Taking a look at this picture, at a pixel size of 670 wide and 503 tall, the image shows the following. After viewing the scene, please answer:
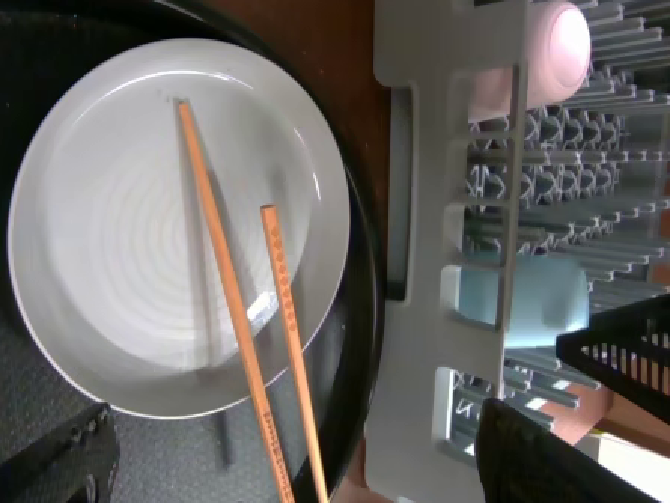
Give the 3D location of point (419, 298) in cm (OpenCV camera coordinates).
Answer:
(5.7, 3.2, 33.8)

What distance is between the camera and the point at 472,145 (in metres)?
0.308

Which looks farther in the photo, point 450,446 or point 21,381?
point 450,446

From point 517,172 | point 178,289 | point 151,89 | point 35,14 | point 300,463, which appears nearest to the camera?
point 35,14

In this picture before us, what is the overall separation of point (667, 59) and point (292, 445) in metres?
0.587

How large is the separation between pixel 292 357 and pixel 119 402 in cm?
9.7

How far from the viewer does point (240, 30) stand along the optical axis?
0.238 m

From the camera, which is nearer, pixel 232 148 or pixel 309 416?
pixel 232 148

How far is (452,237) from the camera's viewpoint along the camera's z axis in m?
0.321

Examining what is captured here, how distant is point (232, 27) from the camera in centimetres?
23.4

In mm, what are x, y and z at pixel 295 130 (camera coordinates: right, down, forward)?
(-23, -69, 279)

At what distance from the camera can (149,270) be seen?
23.8 cm

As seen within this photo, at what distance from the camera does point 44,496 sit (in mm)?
66

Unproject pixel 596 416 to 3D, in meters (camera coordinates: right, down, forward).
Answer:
(0.420, 0.265, 0.810)

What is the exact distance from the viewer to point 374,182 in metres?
0.351

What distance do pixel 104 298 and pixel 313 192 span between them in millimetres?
136

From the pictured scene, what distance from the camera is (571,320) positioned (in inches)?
13.29

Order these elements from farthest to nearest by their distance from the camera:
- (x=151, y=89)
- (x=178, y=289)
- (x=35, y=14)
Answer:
(x=178, y=289), (x=151, y=89), (x=35, y=14)

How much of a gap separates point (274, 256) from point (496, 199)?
14.0 centimetres

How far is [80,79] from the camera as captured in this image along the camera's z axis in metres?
0.186

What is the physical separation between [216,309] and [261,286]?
0.106 feet

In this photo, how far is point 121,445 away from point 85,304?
0.078 m

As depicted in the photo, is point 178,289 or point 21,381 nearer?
point 21,381
